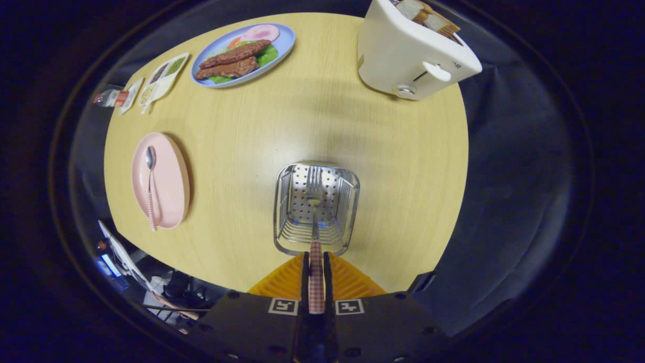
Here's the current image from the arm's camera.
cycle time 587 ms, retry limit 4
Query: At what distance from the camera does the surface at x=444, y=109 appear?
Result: around 240mm
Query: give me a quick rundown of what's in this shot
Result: A gripper is holding a fork with a checkered handle over a metal wire basket on a light wood table. There's a white toaster with bread in it at the upper right, and a plate of meat and greens at the upper left. A pink plate with a spoon on it is on the left, with a divided dish of food above it.
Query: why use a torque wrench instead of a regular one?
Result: It lets you tighten a bolt to a set torque so you don't over- or under-tighten it.
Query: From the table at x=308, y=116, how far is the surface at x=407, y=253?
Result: around 336mm
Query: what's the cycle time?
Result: The cycle time is 587 ms.
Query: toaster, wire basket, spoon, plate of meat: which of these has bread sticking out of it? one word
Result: Toaster
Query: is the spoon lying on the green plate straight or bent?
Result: Straight, but that plate's pink, not green.
